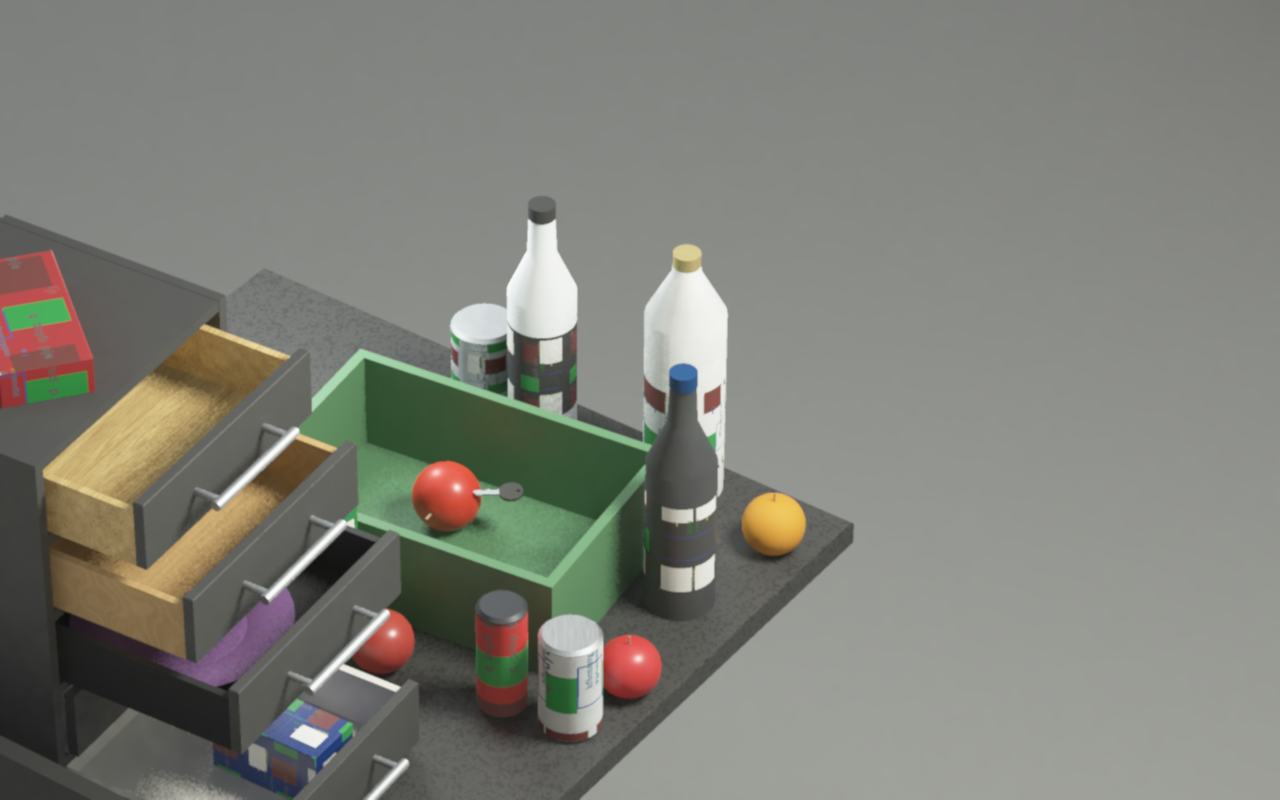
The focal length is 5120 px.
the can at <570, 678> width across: 0.07 m
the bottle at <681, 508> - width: 0.07 m
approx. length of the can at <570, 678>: 0.13 m
